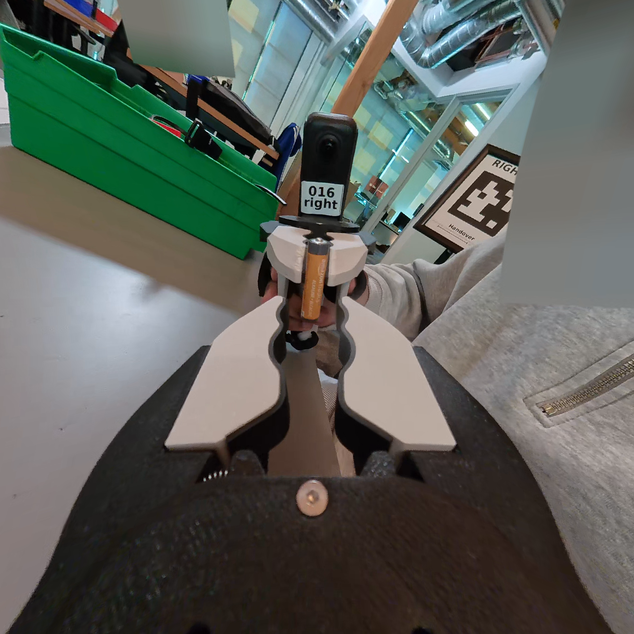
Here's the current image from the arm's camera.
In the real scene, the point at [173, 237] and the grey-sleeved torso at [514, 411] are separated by 39.5 cm, point to point.
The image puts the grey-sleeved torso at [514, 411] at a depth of 20.8 cm.
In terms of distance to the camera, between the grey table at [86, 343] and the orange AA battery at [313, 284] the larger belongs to the grey table.
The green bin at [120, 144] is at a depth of 29.0 cm.
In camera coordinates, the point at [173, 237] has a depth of 33.1 cm.
